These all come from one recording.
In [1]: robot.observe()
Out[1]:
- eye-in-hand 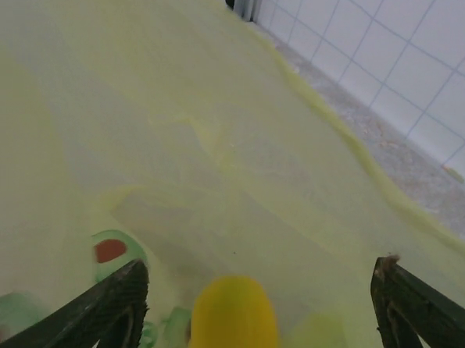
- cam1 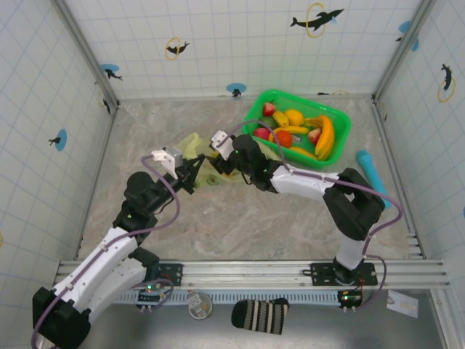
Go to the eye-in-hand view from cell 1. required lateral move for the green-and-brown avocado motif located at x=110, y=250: left
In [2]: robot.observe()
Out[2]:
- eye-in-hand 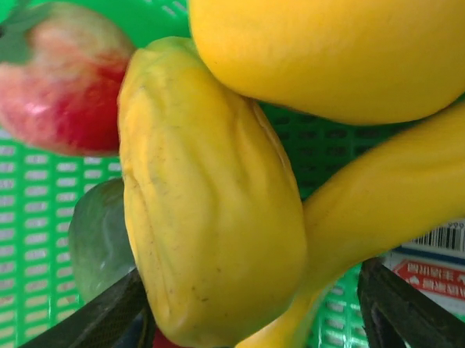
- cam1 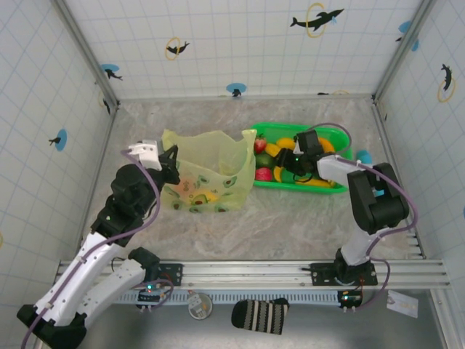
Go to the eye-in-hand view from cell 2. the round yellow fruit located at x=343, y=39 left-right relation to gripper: right
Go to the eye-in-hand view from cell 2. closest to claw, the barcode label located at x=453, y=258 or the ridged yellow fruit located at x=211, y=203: ridged yellow fruit
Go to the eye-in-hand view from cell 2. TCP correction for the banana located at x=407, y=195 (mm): right 39, up 30
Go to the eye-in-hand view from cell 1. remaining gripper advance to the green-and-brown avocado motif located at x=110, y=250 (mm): 126
